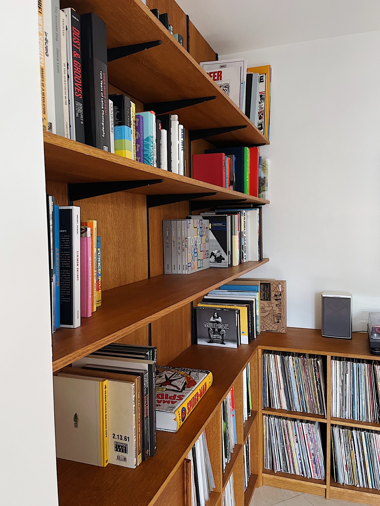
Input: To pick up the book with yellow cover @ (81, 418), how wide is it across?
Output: 14 cm
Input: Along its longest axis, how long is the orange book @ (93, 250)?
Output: 23 cm
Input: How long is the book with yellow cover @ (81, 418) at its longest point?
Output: 23 cm
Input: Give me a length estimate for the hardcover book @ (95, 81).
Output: 31 cm
